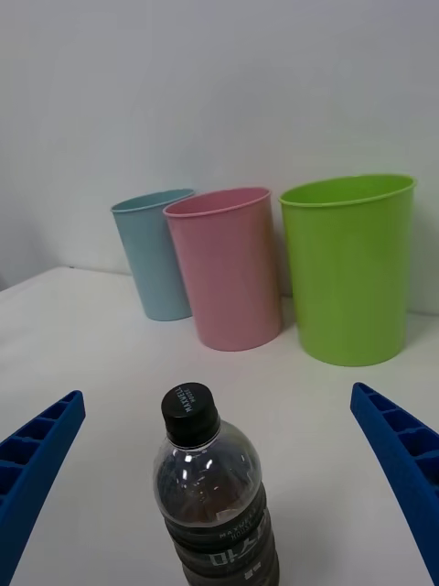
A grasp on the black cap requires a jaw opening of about 3.0 centimetres.
